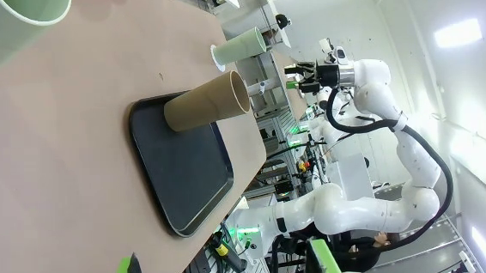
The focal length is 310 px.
### Determine whether the tan cup seen at (221, 99) is narrower than 40 millimeters.
no

### how long the tan cup seen at (221, 99) in real life
Report lengths in mm.
172 millimeters

### Looking at this photo, what's the depth of the bright strip light seen at (464, 33) (mm)?
2381 millimeters

### I'm trying to figure out if the tan cup seen at (221, 99) or the black tray is closer to the camera. Which?
the tan cup

